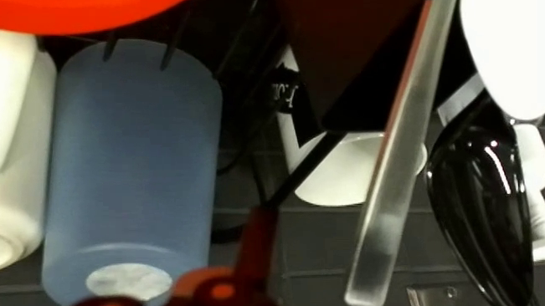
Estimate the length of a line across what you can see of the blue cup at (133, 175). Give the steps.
Actual size ≈ 7.6 cm
Endpoints: (50, 168), (215, 183)
Size in pixels = √((215 - 50)² + (183 - 168)²) = 166 px
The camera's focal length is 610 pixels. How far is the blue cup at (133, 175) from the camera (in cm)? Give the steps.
Depth = focal length × actual size / size in pixels = 610 × 7.6 / 166 = 27.9 cm
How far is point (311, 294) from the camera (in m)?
0.395
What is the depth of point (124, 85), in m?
0.291
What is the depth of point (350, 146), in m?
0.378
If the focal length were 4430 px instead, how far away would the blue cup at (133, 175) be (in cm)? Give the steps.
Depth = focal length × actual size / size in pixels = 4430 × 7.6 / 166 = 202.8 cm
